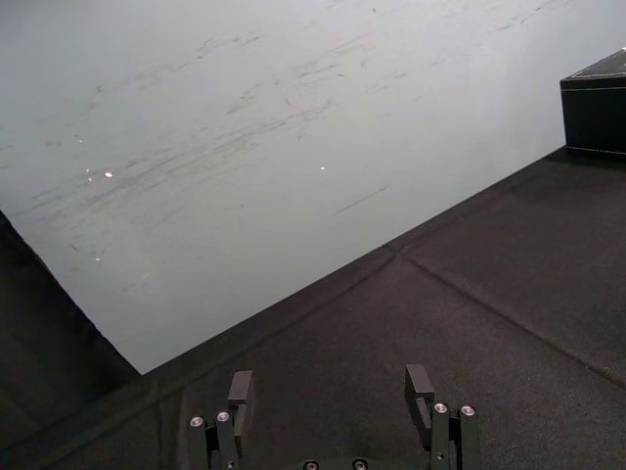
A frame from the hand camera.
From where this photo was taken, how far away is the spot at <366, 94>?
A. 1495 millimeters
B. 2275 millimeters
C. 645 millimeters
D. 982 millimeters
C
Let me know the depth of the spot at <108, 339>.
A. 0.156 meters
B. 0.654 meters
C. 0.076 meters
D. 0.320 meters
B
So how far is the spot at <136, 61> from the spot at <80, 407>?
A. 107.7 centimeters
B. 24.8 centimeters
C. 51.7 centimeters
C
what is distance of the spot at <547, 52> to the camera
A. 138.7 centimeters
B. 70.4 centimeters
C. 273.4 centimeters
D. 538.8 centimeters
B
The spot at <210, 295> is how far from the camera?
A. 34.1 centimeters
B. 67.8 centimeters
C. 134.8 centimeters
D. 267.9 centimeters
B
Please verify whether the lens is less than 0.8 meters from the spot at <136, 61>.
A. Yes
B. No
A
